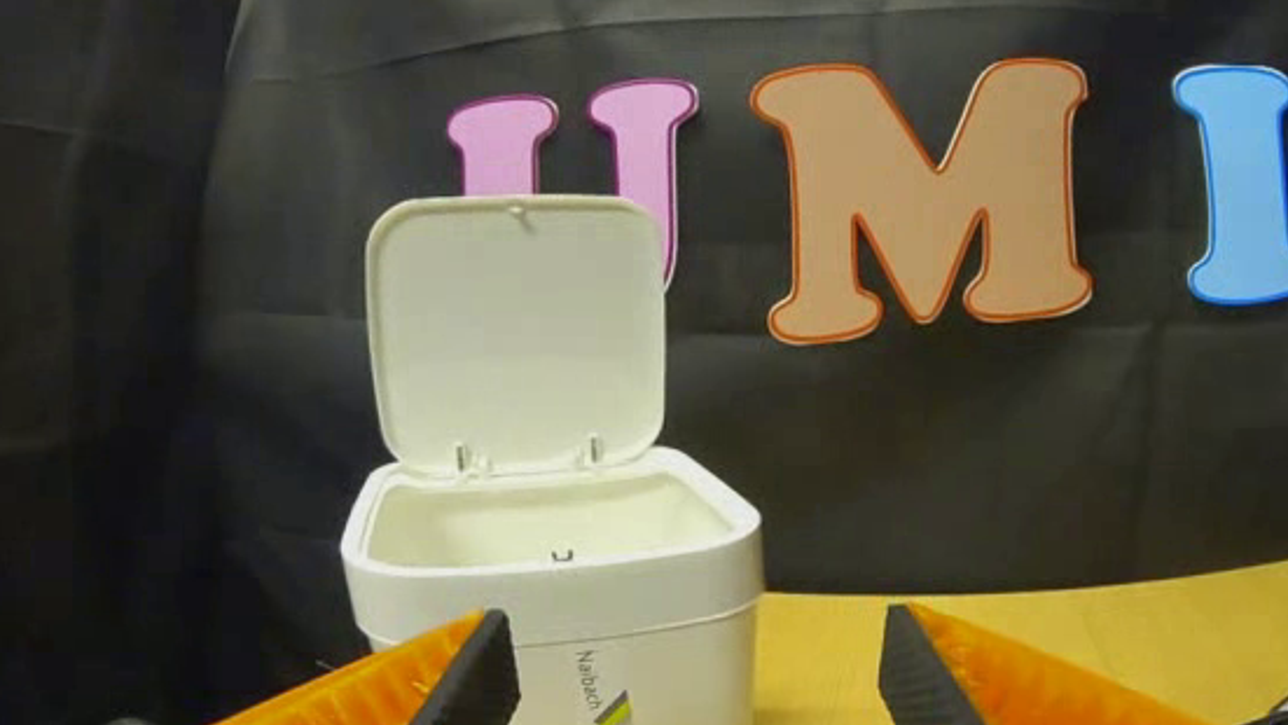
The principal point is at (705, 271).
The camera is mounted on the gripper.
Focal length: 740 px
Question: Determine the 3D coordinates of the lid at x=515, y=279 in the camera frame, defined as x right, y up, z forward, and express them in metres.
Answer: (-0.115, -0.009, 0.429)

